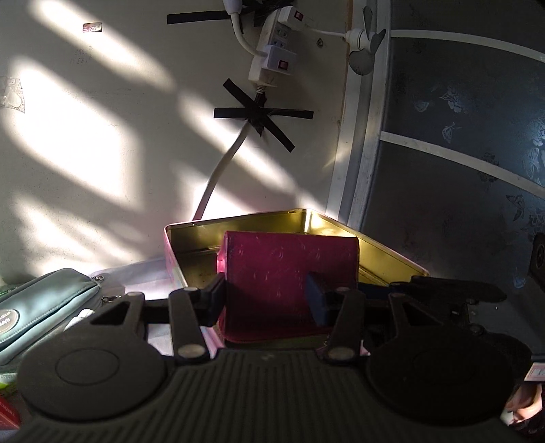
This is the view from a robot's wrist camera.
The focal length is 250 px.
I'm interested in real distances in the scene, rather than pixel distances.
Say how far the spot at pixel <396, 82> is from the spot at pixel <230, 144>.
16.9 inches
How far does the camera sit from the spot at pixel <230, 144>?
17.3 inches
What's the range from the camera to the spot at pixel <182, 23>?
11.7 inches
